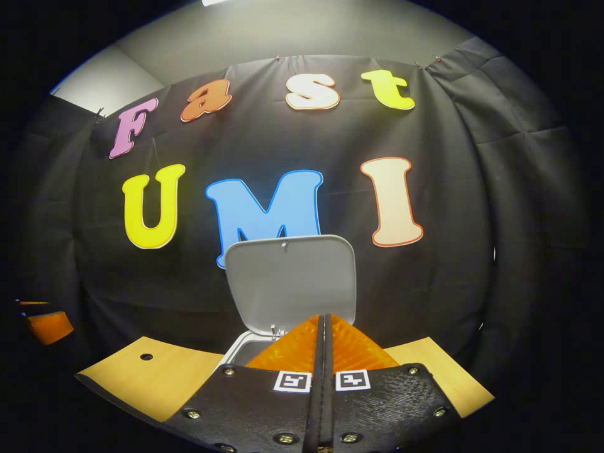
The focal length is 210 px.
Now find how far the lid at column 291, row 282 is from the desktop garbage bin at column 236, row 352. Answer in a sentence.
Going straight from the desktop garbage bin at column 236, row 352 to the lid at column 291, row 282 covers 17.2 cm.

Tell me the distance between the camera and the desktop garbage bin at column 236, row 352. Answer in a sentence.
The estimated depth of the desktop garbage bin at column 236, row 352 from the camera is 25.8 cm.

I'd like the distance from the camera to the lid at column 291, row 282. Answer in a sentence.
The lid at column 291, row 282 lies at roughly 30.0 cm from the camera.

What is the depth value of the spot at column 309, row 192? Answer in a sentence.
The distance from the camera to the spot at column 309, row 192 comes out to 55.2 cm.

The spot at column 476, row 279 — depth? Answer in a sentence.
The spot at column 476, row 279 sits 49.1 cm from the camera.

